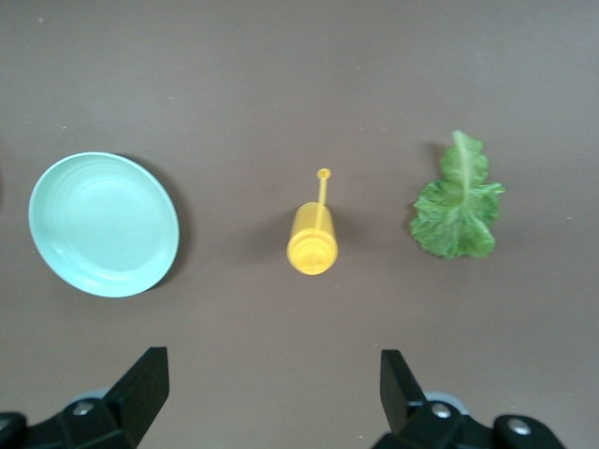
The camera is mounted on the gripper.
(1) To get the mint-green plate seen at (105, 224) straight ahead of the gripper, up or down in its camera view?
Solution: Up.
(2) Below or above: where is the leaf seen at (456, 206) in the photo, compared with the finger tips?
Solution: Above.
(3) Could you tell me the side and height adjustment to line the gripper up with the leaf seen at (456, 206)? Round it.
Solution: Right by 21 centimeters, then up by 5 centimeters.
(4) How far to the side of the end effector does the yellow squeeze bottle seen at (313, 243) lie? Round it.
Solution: Right by 2 centimeters.
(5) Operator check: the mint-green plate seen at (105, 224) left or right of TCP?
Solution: Left.
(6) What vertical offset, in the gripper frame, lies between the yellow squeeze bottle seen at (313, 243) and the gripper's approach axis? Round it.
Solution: Up by 2 centimeters.
